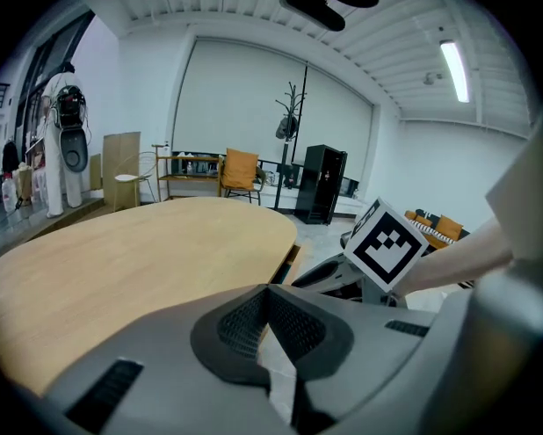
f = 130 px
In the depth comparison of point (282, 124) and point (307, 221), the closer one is point (282, 124).
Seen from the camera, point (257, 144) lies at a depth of one hundred seventy-six centimetres.
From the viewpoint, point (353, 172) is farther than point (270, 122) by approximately eighty centimetres.
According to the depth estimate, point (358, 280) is twelve centimetres from the camera.
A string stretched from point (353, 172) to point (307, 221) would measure one hundred seventy centimetres.
